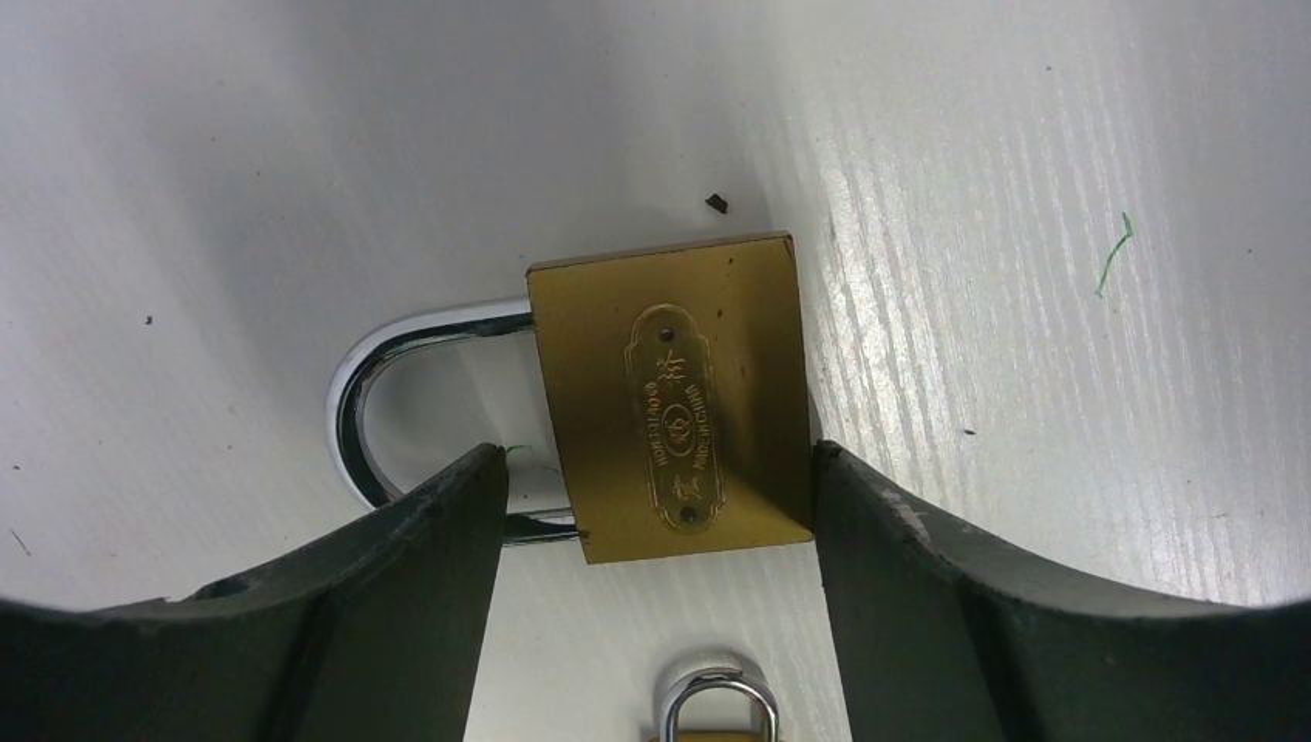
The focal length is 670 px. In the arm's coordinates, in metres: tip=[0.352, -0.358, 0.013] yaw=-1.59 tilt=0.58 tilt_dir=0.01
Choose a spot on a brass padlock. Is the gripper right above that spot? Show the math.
Brass padlock: at (673, 394)
Going straight down, the gripper lands at: (657, 456)
Error right in the image: about 0.004 m
Error up in the image: about 0.020 m
Image right, in the arm's axes = (cos(yaw), sin(yaw)) = (cos(-1.59), sin(-1.59)) = (-0.019, -1.000)
Image up, in the arm's axes = (-sin(yaw), cos(yaw)) = (1.000, -0.019)
Move = error right * image right + error up * image up = 0.004 * (-0.019, -1.000) + 0.020 * (1.000, -0.019) = (0.020, -0.004) m
Target = tip + move = (0.352, -0.358) + (0.020, -0.004) = (0.372, -0.362) m
Length of the move = sqrt(0.020^2 + (-0.004)^2) = 0.02040 m
Lined up (within 0.02 m)? 0.02040 >= 0.02, so no
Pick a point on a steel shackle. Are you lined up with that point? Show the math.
Steel shackle: at (364, 394)
Going straight down, the gripper lands at: (657, 456)
Error right in the image: about -0.064 m
Error up in the image: about 0.014 m
Image right, in the arm's axes = (cos(yaw), sin(yaw)) = (cos(-1.59), sin(-1.59)) = (-0.019, -1.000)
Image up, in the arm's axes = (-sin(yaw), cos(yaw)) = (1.000, -0.019)
Move = error right * image right + error up * image up = -0.064 * (-0.019, -1.000) + 0.014 * (1.000, -0.019) = (0.015, 0.064) m
Target = tip + move = (0.352, -0.358) + (0.015, 0.064) = (0.367, -0.294) m
Length of the move = sqrt(0.015^2 + 0.064^2) = 0.066 m
Lined up (within 0.02 m)? 0.066 >= 0.02, so no
